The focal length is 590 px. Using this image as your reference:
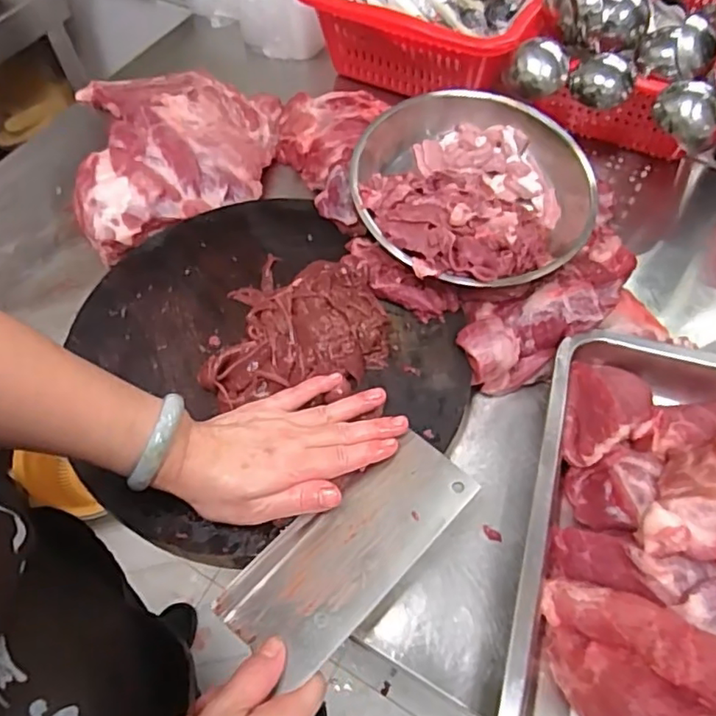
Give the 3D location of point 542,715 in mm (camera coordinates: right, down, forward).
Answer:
(120, 232, 381)

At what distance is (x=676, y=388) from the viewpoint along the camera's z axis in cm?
47.6

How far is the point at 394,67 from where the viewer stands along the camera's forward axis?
692 millimetres

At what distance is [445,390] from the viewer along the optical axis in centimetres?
46.7

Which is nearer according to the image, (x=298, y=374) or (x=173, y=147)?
(x=298, y=374)

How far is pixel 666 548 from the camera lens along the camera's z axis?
371 mm

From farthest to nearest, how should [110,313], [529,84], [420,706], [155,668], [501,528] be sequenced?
[420,706] > [529,84] > [110,313] > [501,528] > [155,668]

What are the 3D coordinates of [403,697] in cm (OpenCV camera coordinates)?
(8.4, 62.5, 108.3)

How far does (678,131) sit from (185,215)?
1.553 ft

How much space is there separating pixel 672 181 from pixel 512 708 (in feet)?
1.847

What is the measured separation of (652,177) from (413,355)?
1.216 ft

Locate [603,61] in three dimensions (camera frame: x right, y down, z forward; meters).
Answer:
(0.232, -0.280, 0.547)

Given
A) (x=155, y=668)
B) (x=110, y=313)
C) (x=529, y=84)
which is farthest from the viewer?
(x=529, y=84)

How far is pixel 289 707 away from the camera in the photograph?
32.2 cm

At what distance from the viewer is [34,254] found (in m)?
0.618

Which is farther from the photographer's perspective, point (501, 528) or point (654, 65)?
point (654, 65)

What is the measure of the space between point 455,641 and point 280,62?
2.366 feet

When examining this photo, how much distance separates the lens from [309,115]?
2.131ft

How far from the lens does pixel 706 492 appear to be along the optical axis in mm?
380

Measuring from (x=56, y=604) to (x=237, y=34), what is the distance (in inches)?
30.67

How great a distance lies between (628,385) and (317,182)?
13.92 inches

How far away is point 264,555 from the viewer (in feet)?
1.324

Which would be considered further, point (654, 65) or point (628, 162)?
point (628, 162)
